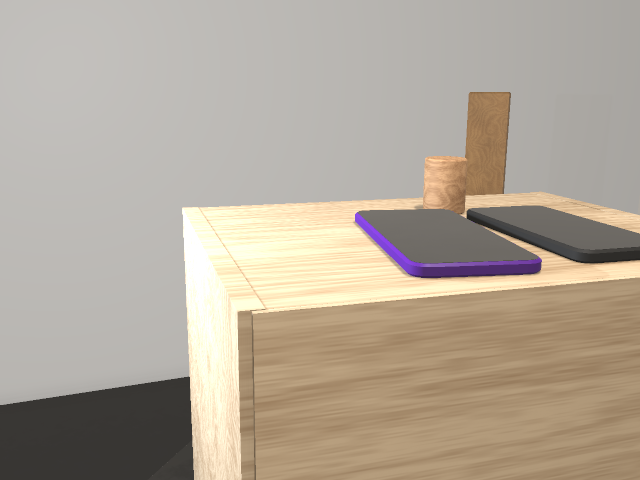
depth of the cylinder located at column 445, row 183
A. 31cm
B. 51cm
B.
camera to the phone located at column 444, row 244 distance pls
A. 97cm
B. 61cm
C. 38cm
C.
What's the distance between the spot at column 473, row 102 and the phone located at column 444, row 244?
A. 312cm
B. 155cm
B.
Please determine how far apart the spot at column 71, row 44 and the cylinder located at column 445, row 183 are.
A. 249cm
B. 1197cm
C. 546cm
D. 113cm
A.
The spot at column 414, row 292: less than 70cm from camera?
A. No
B. Yes
B.
What's the z-distance of the spot at column 473, row 102 from the camera?
A. 317cm
B. 62cm
C. 107cm
D. 184cm
D.
Looking at this photo, what's the depth of the spot at column 265, row 178?
A. 143cm
B. 68cm
C. 303cm
C.
What distance separates the spot at column 71, row 44 from the camera?
A. 473cm
B. 858cm
C. 261cm
D. 144cm
C.
